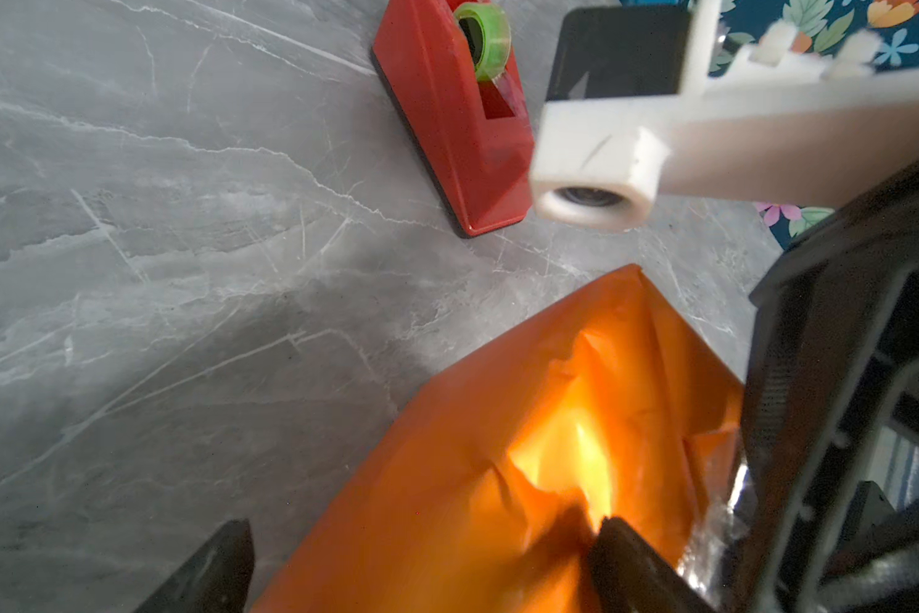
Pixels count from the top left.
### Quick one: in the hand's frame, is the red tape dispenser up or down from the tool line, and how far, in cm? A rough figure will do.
7 centimetres up

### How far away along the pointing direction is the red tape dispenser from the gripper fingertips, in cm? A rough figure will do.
21 centimetres

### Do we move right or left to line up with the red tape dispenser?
right

